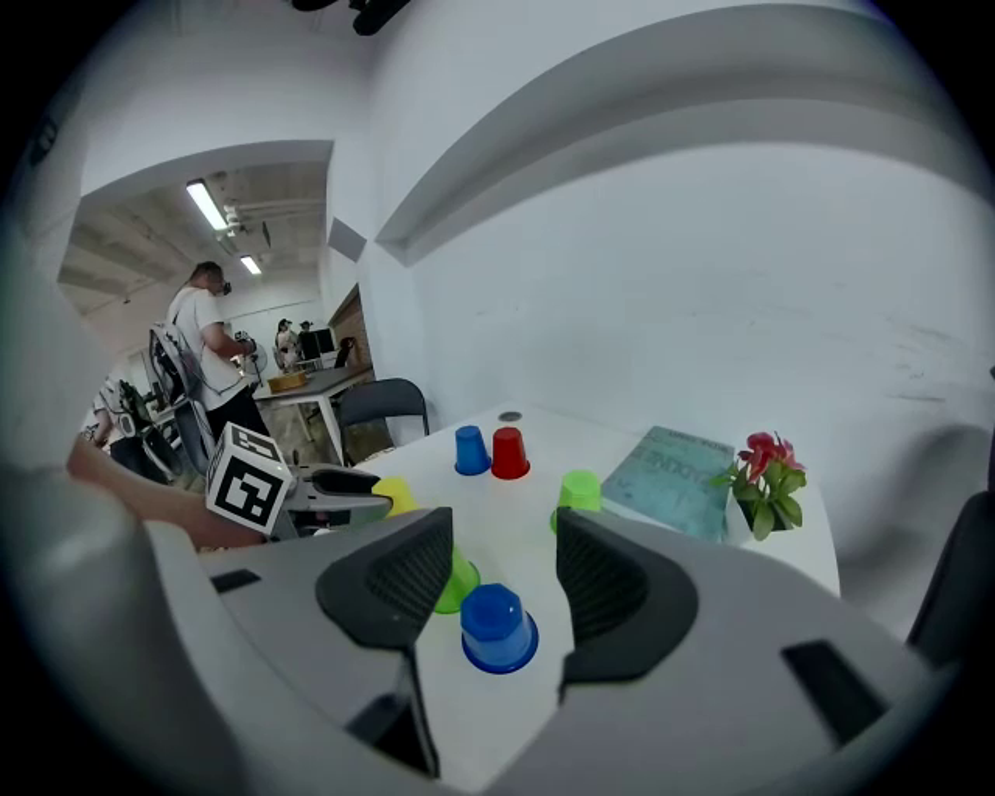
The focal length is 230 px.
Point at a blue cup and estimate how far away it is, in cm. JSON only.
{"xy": [471, 454], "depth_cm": 41.8}
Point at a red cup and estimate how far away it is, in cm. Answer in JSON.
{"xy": [509, 465], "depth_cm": 40.1}
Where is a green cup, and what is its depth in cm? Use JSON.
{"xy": [582, 487], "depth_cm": 26.4}
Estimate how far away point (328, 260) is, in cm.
254.9
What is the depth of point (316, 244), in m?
3.292
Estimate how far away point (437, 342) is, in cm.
105.4
